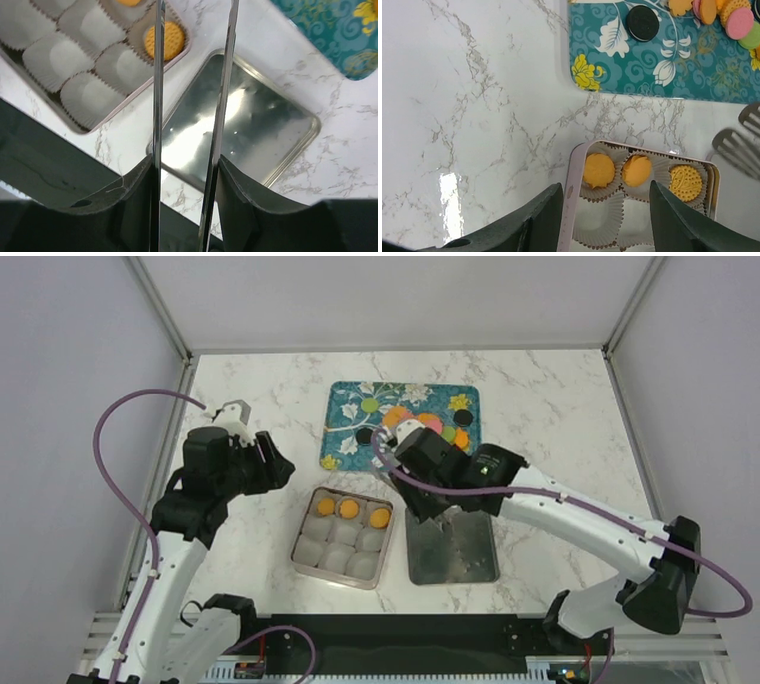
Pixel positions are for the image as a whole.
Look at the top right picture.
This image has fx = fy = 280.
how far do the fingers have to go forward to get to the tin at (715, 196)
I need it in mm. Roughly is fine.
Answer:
approx. 104 mm
